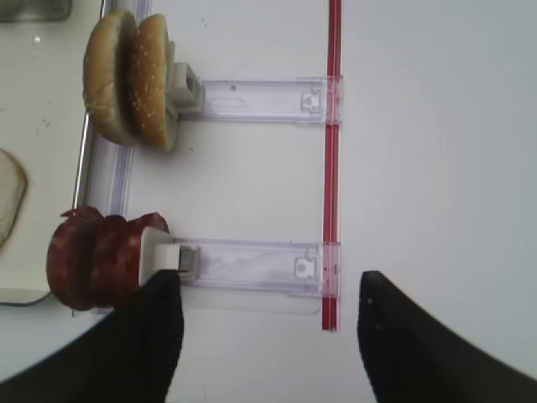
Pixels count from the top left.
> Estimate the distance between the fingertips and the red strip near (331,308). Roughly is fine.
18 cm
